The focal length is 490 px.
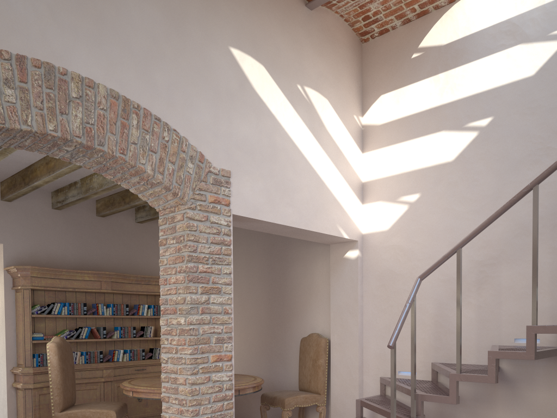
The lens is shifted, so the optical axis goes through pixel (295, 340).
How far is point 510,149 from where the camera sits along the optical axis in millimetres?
4355

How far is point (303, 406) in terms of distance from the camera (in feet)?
17.9

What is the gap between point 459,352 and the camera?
3.78m

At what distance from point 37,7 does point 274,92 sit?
6.54ft

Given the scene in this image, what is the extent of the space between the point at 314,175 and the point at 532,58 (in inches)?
82.4

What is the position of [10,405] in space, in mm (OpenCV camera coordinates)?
(-3161, 713, 5467)

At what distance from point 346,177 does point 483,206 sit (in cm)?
144

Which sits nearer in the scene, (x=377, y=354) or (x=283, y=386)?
(x=377, y=354)

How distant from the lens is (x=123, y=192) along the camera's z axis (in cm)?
571

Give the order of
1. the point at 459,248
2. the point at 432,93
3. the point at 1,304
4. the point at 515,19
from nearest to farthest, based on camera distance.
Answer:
the point at 459,248 < the point at 515,19 < the point at 432,93 < the point at 1,304

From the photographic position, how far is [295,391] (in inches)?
226

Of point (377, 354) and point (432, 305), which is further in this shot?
point (377, 354)

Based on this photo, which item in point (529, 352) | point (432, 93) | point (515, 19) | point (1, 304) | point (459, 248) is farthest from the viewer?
point (1, 304)

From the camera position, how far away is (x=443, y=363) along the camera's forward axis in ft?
15.8

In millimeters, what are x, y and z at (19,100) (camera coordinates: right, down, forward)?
(-1574, -1370, 2818)

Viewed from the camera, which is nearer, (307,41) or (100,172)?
(100,172)

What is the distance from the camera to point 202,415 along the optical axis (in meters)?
3.82

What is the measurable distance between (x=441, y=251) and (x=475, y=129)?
3.72 ft

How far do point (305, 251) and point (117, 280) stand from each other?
233 cm

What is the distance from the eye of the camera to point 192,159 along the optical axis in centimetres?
371

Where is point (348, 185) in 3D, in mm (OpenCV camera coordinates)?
(567, -1641, 5206)

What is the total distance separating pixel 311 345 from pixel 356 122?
8.13 feet

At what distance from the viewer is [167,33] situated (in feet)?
11.6
